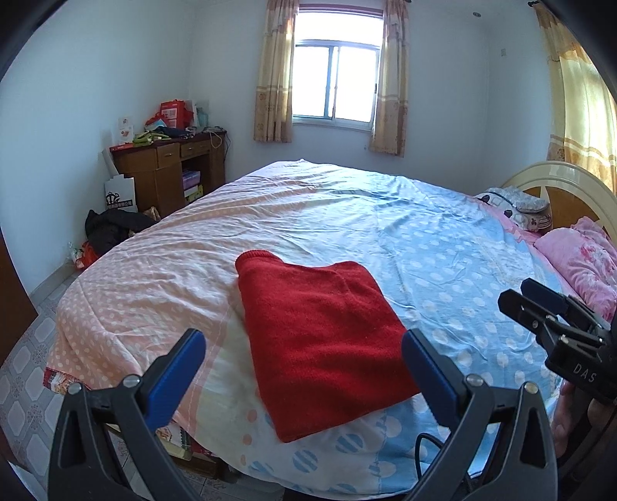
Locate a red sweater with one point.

<320, 343>

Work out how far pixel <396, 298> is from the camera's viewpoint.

37.8 centimetres

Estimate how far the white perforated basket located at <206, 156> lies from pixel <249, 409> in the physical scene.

Not found

